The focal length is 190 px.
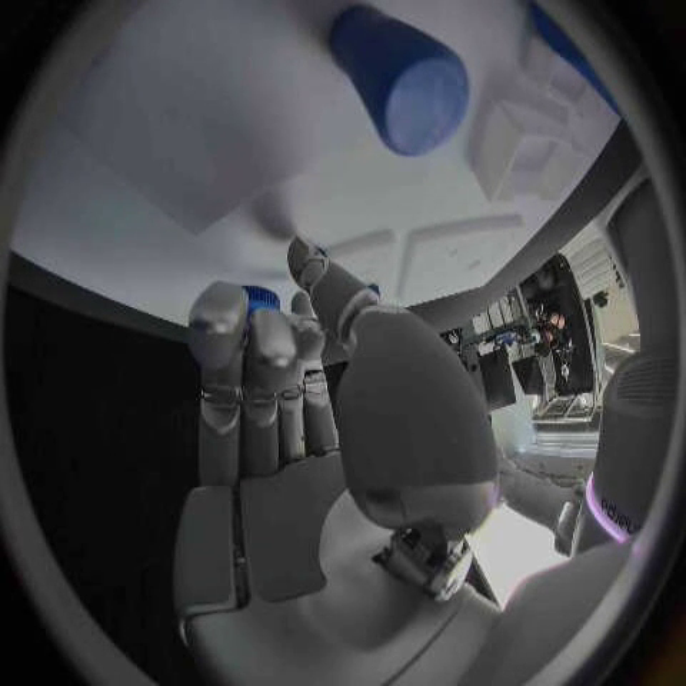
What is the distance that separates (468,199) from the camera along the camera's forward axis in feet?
0.324

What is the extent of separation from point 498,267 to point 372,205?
0.725ft

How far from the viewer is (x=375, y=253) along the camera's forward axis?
132 mm

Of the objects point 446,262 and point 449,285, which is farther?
point 449,285

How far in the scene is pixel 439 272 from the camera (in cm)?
18.1

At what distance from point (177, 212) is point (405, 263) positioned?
0.164m

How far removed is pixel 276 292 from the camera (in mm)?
162

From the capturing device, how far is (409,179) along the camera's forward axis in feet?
0.280

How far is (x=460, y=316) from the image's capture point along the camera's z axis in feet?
1.494

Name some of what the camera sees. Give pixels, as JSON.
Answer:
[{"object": "blue cylinder", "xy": [402, 82]}]

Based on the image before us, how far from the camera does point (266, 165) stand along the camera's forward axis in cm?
6.5

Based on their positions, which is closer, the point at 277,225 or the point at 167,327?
the point at 277,225

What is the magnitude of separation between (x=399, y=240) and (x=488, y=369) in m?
1.266

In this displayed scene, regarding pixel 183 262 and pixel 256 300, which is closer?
pixel 183 262

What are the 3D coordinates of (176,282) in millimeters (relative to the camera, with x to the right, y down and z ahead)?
(-118, -35, 108)

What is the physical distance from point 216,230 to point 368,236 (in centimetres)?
9.5

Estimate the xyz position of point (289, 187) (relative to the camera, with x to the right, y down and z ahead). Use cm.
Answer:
(-2.4, -5.9, 7.9)

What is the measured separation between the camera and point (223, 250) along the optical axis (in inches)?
4.04
